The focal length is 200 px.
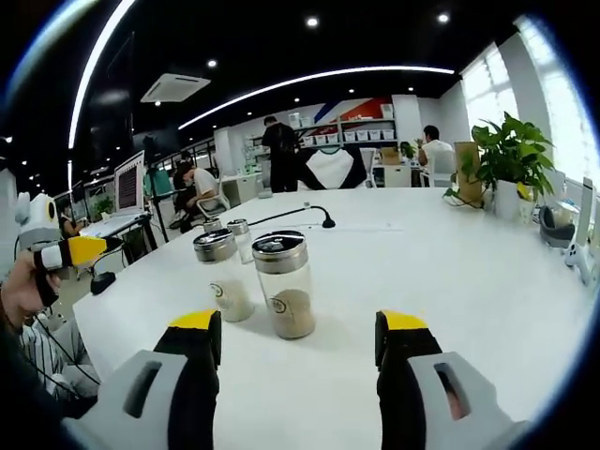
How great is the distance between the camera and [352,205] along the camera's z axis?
2.374 ft

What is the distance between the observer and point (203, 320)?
3.46 inches

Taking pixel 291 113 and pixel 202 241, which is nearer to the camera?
pixel 202 241

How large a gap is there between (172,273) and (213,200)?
196.0 centimetres

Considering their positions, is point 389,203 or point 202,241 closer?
point 202,241

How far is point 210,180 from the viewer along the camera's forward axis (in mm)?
2116

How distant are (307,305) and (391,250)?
249 mm

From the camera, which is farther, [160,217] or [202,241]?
[160,217]

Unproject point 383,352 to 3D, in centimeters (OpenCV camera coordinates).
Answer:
(3.8, 5.7, 6.9)

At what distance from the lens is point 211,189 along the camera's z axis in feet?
6.928

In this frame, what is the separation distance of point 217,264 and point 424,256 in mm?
355

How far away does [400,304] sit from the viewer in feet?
0.749

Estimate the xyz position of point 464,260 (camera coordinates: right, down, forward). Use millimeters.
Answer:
(319, 67, 276)

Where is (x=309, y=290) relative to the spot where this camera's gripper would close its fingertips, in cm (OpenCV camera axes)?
(0.1, 1.3, 7.1)

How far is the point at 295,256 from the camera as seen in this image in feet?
0.571

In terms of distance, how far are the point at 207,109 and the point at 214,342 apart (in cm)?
503.0

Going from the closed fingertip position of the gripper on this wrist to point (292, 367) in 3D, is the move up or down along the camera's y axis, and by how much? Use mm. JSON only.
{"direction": "down", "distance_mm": 94}

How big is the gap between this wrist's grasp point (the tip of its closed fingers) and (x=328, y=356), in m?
0.101

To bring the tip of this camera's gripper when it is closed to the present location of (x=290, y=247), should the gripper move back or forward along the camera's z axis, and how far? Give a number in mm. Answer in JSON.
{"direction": "forward", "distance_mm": 46}

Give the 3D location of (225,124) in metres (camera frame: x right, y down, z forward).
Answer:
(-2.242, -3.112, 5.253)

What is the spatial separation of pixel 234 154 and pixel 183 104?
2.501m

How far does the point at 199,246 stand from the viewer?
0.207 metres

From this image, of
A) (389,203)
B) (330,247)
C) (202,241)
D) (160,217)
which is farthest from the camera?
(160,217)

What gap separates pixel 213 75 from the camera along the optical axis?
2.338m

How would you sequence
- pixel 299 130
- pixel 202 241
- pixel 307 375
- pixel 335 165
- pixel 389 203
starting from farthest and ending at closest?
1. pixel 299 130
2. pixel 335 165
3. pixel 389 203
4. pixel 202 241
5. pixel 307 375

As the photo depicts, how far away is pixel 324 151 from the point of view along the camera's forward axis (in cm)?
128.3

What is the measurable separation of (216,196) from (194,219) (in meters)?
0.398
